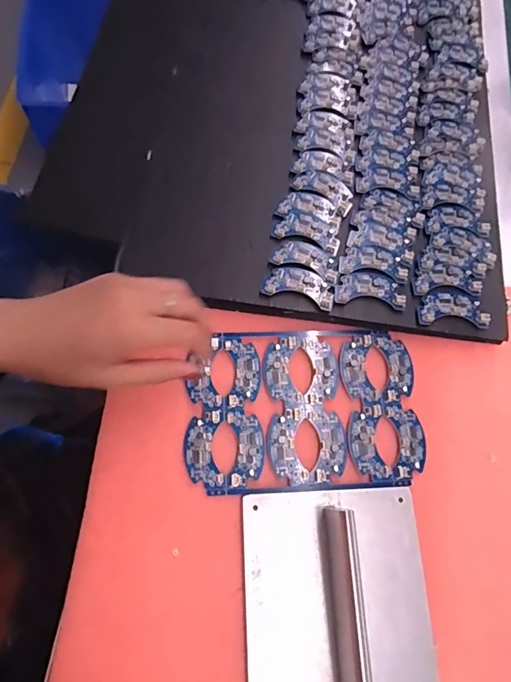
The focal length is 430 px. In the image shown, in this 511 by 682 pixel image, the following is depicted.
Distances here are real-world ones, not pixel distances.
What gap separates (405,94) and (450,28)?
137mm

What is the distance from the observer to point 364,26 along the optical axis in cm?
52.3

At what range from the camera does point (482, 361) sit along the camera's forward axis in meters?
0.408

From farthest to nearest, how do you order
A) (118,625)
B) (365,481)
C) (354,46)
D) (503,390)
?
1. (354,46)
2. (503,390)
3. (365,481)
4. (118,625)

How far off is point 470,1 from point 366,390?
533 mm

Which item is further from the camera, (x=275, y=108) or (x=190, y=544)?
(x=275, y=108)

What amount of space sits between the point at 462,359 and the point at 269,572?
0.256 metres

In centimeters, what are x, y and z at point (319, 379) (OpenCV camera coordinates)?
(5.8, 3.5, 38.6)

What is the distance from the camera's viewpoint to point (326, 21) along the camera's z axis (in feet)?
1.711

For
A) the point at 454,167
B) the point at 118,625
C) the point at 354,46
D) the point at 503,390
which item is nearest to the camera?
the point at 118,625

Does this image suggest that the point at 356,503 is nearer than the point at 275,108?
Yes

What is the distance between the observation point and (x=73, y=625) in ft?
1.028

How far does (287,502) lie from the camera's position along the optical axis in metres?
0.348

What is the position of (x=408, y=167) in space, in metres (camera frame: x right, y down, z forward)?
(0.160, -0.181, 0.450)

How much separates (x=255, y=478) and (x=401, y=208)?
295 mm

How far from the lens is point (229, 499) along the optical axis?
1.143ft

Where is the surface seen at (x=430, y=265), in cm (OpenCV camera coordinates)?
(16.6, -7.2, 40.8)

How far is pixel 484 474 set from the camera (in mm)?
375

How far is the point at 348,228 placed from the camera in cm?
42.2

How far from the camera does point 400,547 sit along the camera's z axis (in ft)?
1.121

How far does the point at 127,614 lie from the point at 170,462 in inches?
4.38

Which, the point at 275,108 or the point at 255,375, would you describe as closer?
the point at 255,375

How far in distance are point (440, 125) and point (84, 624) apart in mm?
576
